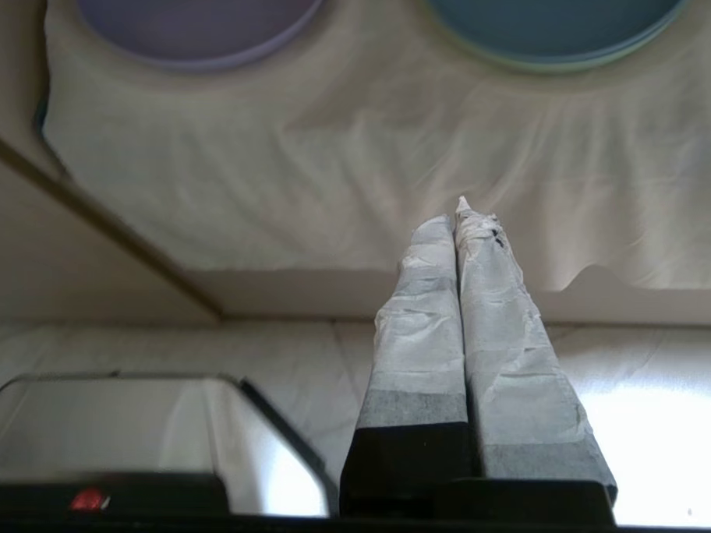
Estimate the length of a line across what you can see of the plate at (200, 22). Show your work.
Physical span ≈ 16.1 cm
Edges: (86, 22), (308, 22)
Span in the image = 308 - 86 = 222 px
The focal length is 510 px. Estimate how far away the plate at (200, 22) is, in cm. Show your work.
Distance from the camera = focal length × physical span / span in the image = 510 × 16.1 / 222 = 37.0 cm
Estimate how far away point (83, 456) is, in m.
0.498
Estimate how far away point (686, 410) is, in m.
0.693
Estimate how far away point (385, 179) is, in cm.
38.0
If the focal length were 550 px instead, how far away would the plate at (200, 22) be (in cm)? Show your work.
Distance from the camera = focal length × physical span / span in the image = 550 × 16.1 / 222 = 39.9 cm
